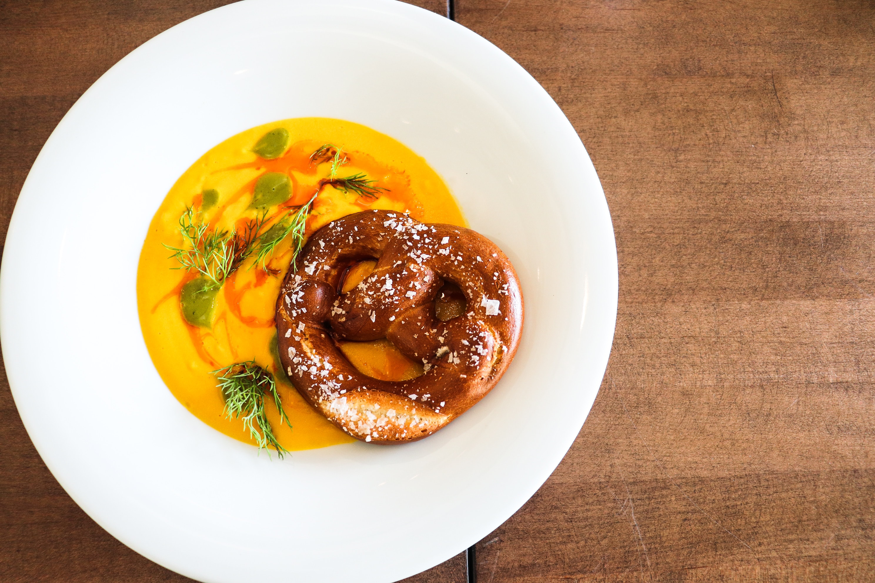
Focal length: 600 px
From where the picture was taken, the pretzel knot at [397, 321] is about 263 mm away.
In camera coordinates, the dill sprig at [213, 246] has a depth of 277 mm.
The true width of the butternut squash soup at [252, 259] is 152 mm.
